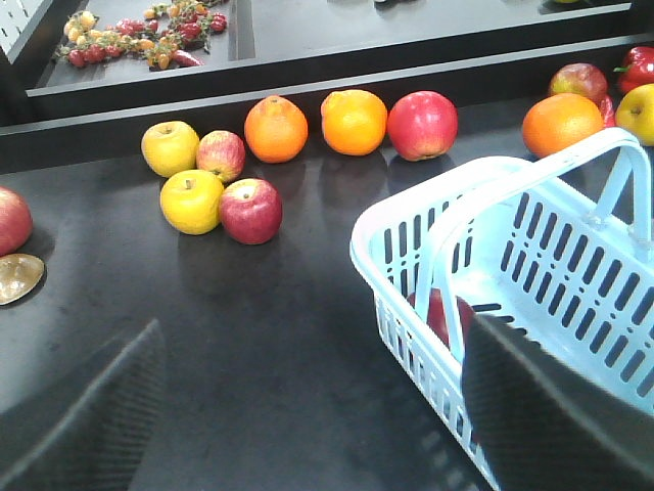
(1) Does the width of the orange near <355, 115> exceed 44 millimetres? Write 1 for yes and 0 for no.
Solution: 1
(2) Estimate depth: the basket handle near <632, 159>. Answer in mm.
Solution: 344
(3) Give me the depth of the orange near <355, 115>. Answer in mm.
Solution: 681
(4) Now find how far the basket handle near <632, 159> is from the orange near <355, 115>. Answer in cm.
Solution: 38.6
